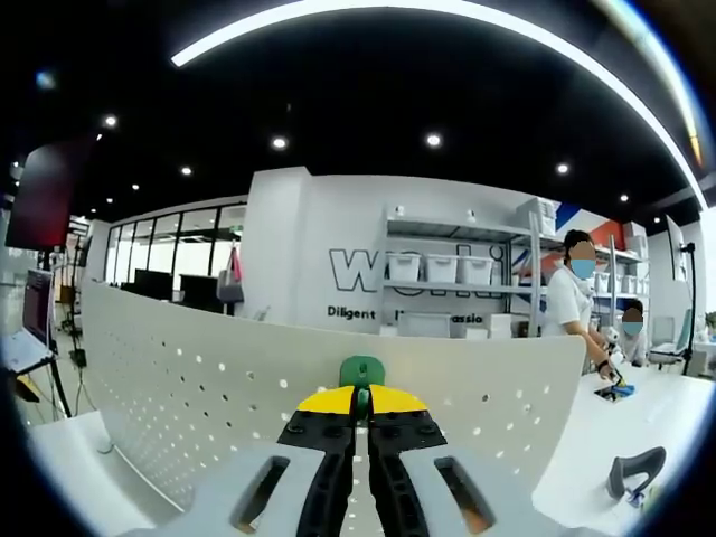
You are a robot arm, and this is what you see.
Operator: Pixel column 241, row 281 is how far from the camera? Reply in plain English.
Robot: The camera sees pixel column 241, row 281 at a depth of 2433 millimetres.
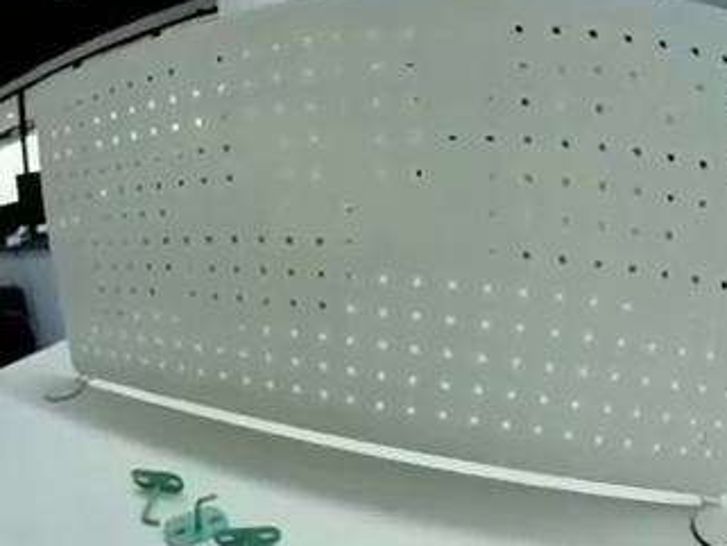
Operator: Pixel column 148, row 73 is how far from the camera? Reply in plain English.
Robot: The camera sees pixel column 148, row 73 at a depth of 380 millimetres.
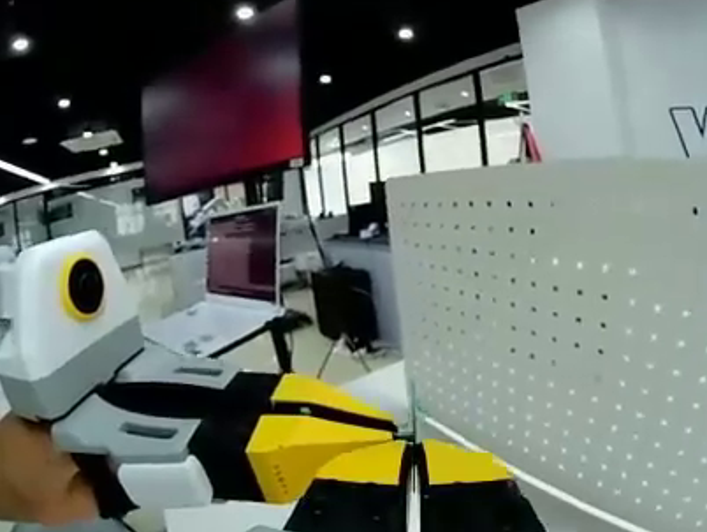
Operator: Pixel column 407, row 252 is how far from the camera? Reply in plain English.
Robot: The camera sees pixel column 407, row 252 at a depth of 501 millimetres.
